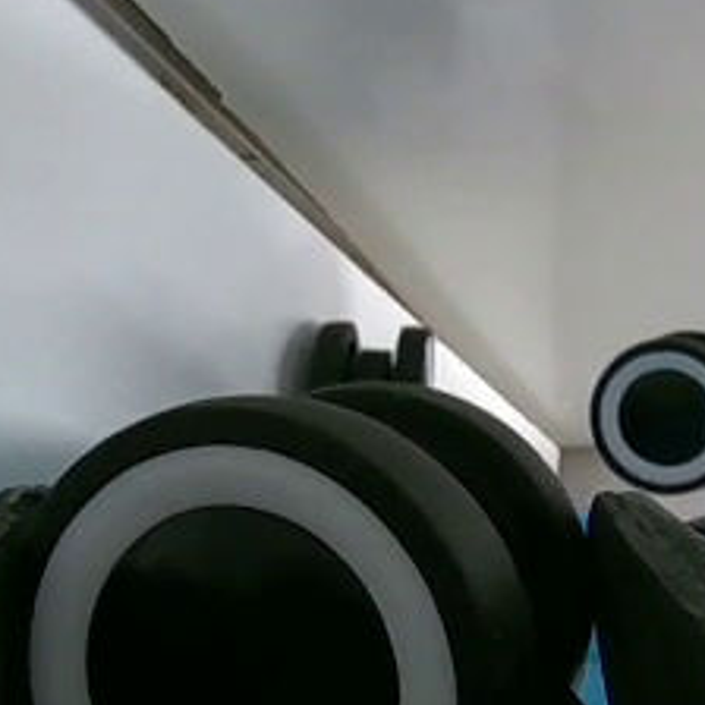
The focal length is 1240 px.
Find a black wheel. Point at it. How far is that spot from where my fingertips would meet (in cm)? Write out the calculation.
Where the fingertips would meet: pixel (325, 501), depth: about 14.9 cm
Black wheel: pixel (253, 693), depth: about 11.9 cm
Forward = object depth - fingertip depth = 11.9 - 14.9 = -3.0 cm
Right of the fingertips: about -0.6 cm
Down from the fingertips: about 1.5 cm
Straight-line distance = sqrt(forward^2 + right^2 + down^2) = sqrt((-3.0)^2 + (-0.6)^2 + 1.5^2) = 3.4 cm
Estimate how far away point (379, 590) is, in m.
0.115
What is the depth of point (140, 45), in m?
0.449
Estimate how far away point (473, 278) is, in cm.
66.2
